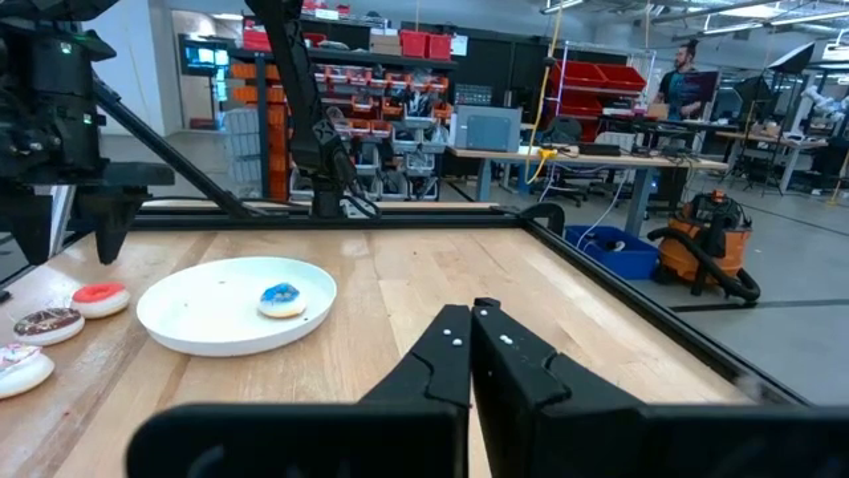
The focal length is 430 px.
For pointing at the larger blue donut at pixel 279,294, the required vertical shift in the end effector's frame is down.
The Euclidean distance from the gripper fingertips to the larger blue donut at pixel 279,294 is 38.4 cm.
